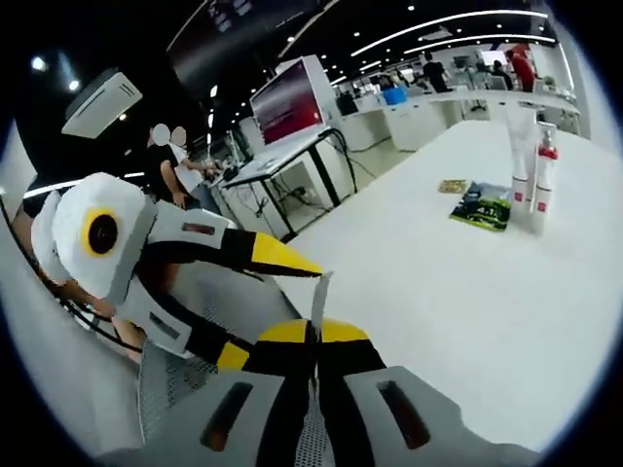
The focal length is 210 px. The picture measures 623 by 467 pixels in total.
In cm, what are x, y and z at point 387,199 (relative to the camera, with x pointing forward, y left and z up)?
(47.0, -17.9, 7.3)

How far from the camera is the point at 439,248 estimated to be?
0.28m

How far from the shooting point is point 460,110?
216.5 centimetres

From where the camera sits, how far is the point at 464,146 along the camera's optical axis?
53.5 cm

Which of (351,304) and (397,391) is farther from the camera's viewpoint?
(351,304)

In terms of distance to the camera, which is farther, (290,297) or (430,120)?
(430,120)

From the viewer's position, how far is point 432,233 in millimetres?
318

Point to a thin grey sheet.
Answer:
(318, 302)

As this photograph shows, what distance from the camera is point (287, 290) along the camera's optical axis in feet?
1.16

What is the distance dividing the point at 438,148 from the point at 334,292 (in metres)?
0.64

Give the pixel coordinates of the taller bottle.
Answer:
(519, 156)

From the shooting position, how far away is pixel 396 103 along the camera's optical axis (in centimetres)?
235.2

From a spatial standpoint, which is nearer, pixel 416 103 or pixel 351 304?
pixel 351 304

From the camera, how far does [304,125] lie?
22.79 inches

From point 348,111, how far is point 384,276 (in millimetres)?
3631

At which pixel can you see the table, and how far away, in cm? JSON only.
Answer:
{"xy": [438, 292], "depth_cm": 22.8}

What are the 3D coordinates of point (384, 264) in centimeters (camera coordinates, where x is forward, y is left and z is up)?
(31.5, -11.3, -5.5)

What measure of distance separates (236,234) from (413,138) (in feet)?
9.91

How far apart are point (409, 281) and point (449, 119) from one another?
3.05 m

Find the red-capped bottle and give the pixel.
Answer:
(543,180)

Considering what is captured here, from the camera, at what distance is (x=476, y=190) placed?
33.7cm
